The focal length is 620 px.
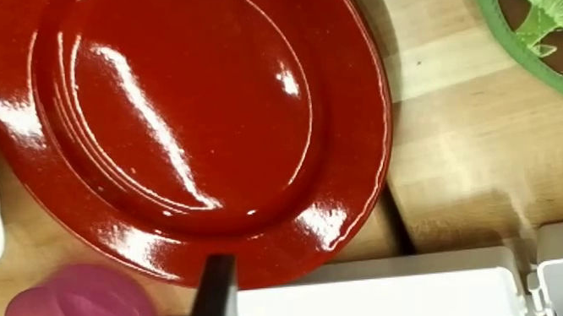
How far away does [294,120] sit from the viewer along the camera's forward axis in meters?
0.363

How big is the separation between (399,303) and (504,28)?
0.190 meters

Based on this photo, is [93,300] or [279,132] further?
[93,300]

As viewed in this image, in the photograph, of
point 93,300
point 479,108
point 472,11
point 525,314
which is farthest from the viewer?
point 93,300

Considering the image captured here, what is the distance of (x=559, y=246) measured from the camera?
0.333 meters

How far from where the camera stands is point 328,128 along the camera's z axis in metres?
0.356

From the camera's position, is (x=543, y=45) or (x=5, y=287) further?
(x=5, y=287)

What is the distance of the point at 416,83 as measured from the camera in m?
0.337

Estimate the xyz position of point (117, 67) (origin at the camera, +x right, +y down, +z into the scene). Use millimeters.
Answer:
(-98, -54, 381)

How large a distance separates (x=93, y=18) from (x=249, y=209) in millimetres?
147

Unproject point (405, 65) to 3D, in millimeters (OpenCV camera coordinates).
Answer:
(66, -49, 334)

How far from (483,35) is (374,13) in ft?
0.185

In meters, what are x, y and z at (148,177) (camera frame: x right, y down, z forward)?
(-0.087, 0.013, 0.411)

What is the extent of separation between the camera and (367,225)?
385 mm

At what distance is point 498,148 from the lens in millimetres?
341

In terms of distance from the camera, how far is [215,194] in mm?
403

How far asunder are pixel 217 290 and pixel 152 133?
10.77 inches

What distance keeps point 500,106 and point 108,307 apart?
30.2 centimetres

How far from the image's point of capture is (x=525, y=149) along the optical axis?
1.104 feet

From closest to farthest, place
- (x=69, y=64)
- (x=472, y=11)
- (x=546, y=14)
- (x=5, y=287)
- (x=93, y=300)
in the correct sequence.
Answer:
(x=546, y=14)
(x=472, y=11)
(x=69, y=64)
(x=93, y=300)
(x=5, y=287)

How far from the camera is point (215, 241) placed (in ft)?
1.334

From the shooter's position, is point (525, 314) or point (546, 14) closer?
point (546, 14)

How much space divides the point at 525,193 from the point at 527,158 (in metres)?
0.022
